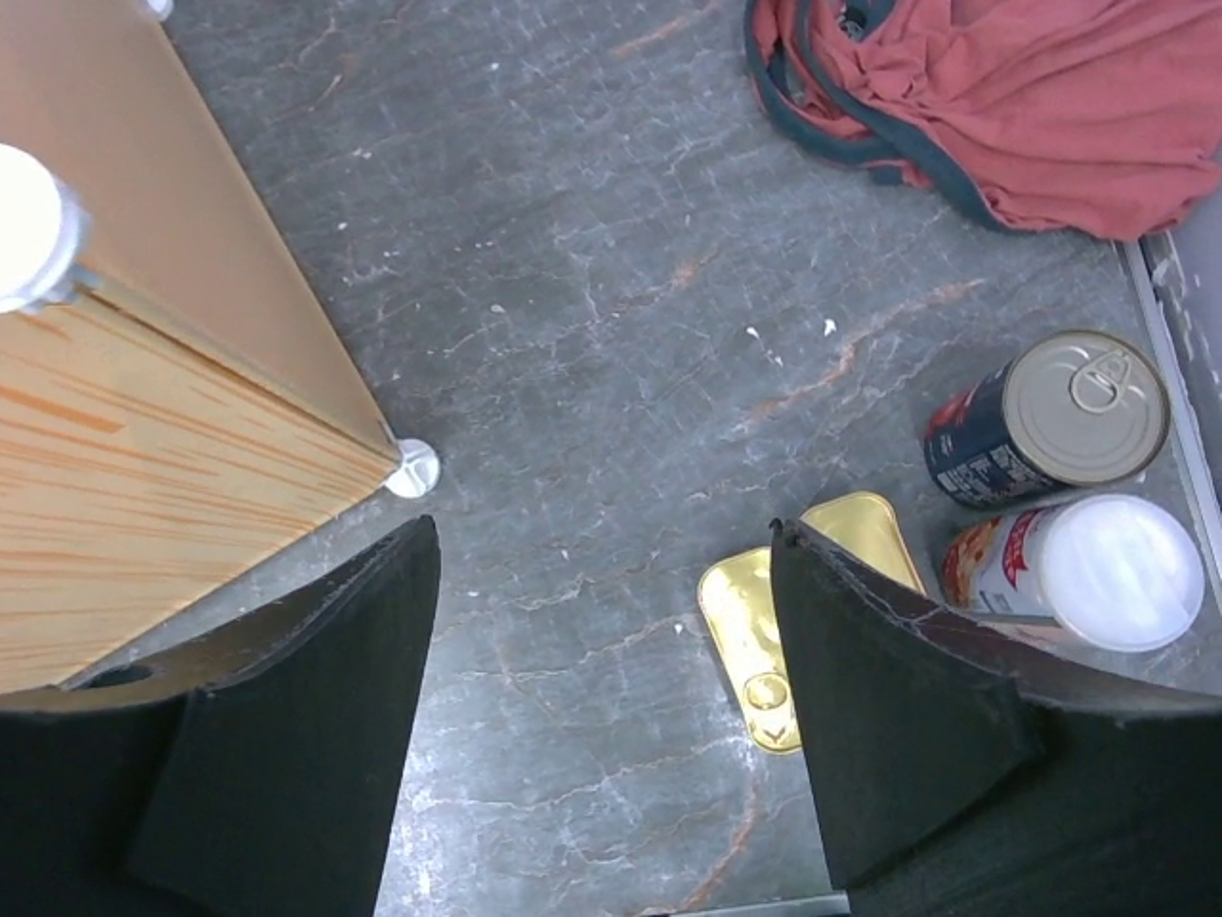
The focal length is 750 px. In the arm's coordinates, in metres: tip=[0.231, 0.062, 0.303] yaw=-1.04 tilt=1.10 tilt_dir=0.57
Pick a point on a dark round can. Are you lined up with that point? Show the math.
Dark round can: pixel (1075, 415)
Where the gripper would land if it went straight down: (645, 596)
Offset right in the picture ≈ 0.201 m
Offset up in the picture ≈ 0.078 m
Picture right, in the arm's axes = (cos(yaw), sin(yaw)) = (cos(-1.04), sin(-1.04)) = (0.506, -0.862)
Picture up, in the arm's axes = (-sin(yaw), cos(yaw)) = (0.862, 0.506)
Move = offset right * picture right + offset up * picture up = 0.201 * (0.506, -0.862) + 0.078 * (0.862, 0.506) = (0.169, -0.134) m
Goal = tip + move = (0.231, 0.062) + (0.169, -0.134) = (0.400, -0.072) m
Length of the move = sqrt(0.169^2 + (-0.134)^2) = 0.216 m
Lined up (within 0.02 m)? 0.216 >= 0.02, so no
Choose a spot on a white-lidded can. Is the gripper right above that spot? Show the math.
White-lidded can: pixel (1100, 572)
Where the gripper would land if it went straight down: (645, 596)
Offset right in the picture ≈ 0.194 m
Offset up in the picture ≈ 0.005 m
Picture right, in the arm's axes = (cos(yaw), sin(yaw)) = (cos(-1.04), sin(-1.04)) = (0.506, -0.862)
Picture up, in the arm's axes = (-sin(yaw), cos(yaw)) = (0.862, 0.506)
Move = offset right * picture right + offset up * picture up = 0.194 * (0.506, -0.862) + 0.005 * (0.862, 0.506) = (0.102, -0.165) m
Goal = tip + move = (0.231, 0.062) + (0.102, -0.165) = (0.333, -0.103) m
Length of the move = sqrt(0.102^2 + (-0.165)^2) = 0.194 m
Lined up (within 0.02 m)? 0.194 >= 0.02, so no
